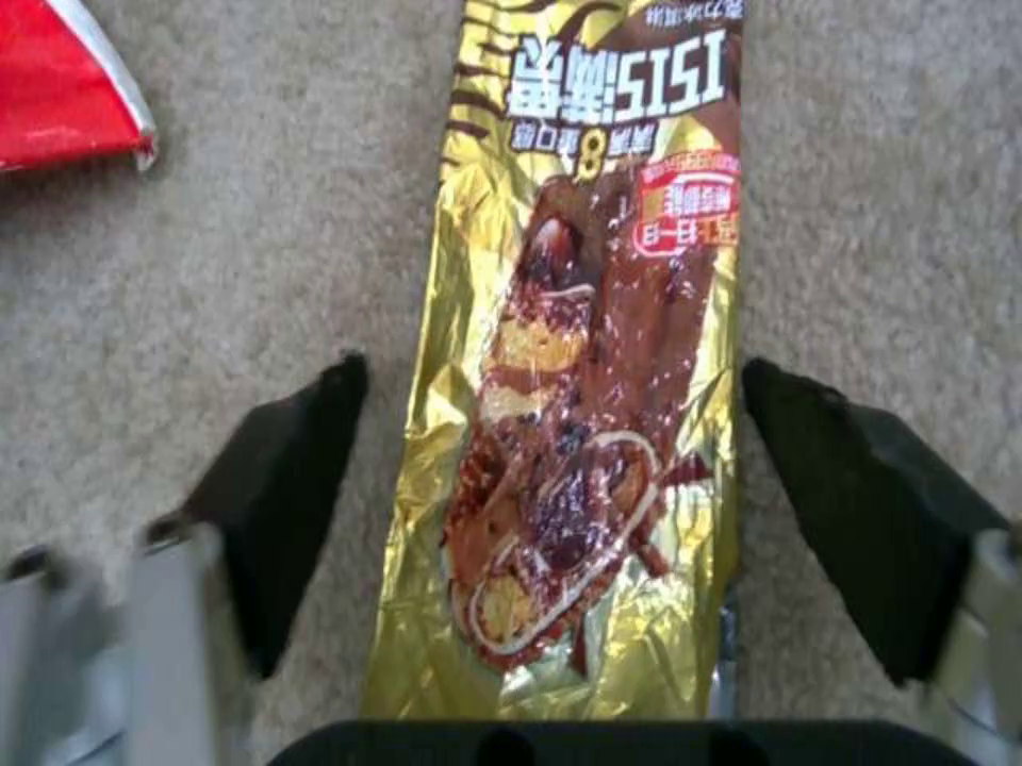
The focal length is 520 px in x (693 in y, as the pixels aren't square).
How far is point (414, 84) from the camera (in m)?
0.154
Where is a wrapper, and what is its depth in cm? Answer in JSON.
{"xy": [562, 544], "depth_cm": 10.9}
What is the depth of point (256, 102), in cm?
15.7
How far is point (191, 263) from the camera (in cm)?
14.7
